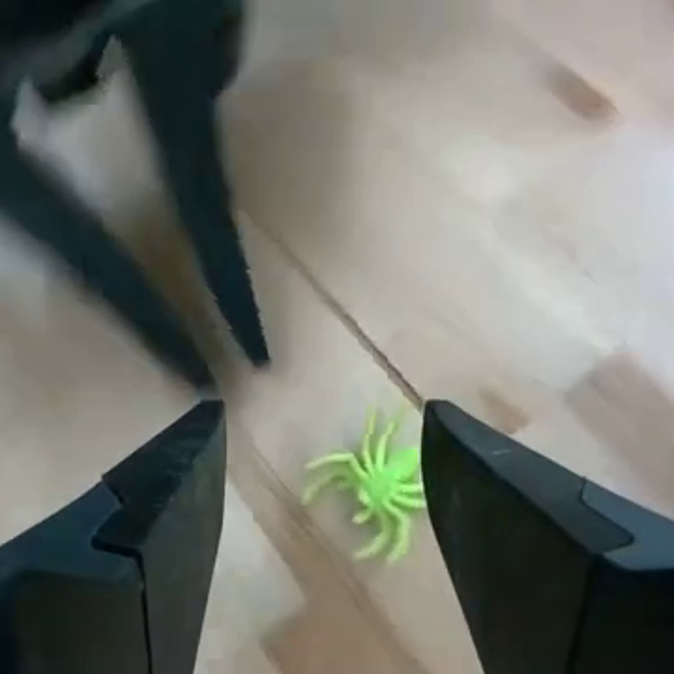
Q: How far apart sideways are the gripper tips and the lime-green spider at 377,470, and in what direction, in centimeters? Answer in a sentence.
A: The side offset from the fingertips to the lime-green spider at 377,470 works out to 1.1 cm right.
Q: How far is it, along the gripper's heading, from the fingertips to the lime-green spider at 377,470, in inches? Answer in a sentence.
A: The forward offset of the lime-green spider at 377,470 from the gripper's fingertips along the gripper's pointing direction is 0.8 in.
